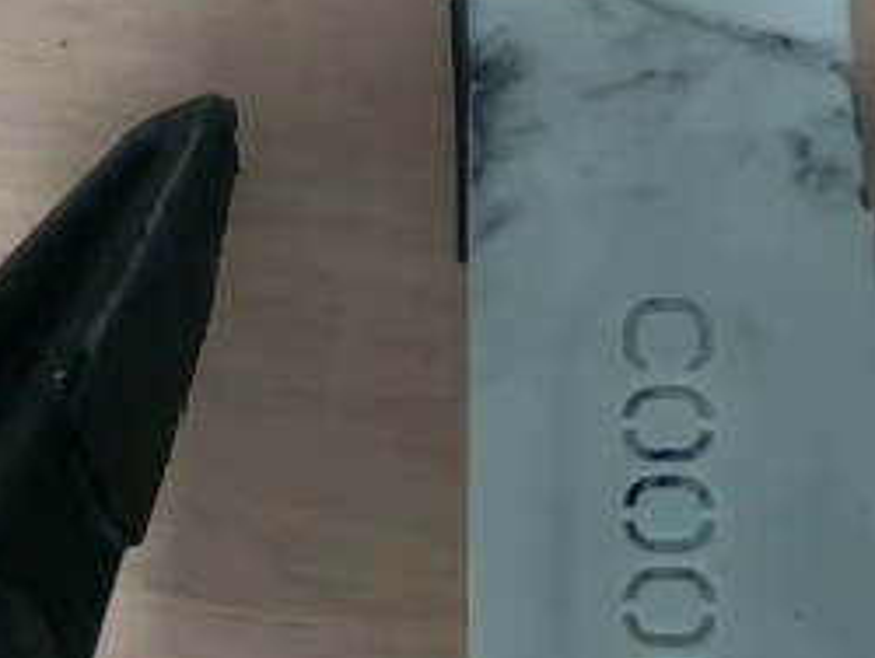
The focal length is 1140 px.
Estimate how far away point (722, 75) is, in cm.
12.1
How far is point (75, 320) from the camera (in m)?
0.089
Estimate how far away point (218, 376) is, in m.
0.132
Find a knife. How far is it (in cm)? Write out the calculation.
Position in the image: (680, 614)
Edges: (462, 157), (860, 149)
Apparent span = sqrt((860 - 462)**2 + (157 - 149)**2) = 398 px
True span ~ 4.2 cm
Distance from the camera = focal length * true span / apparent span = 1140 * 4.2 / 398 = 12.0 cm
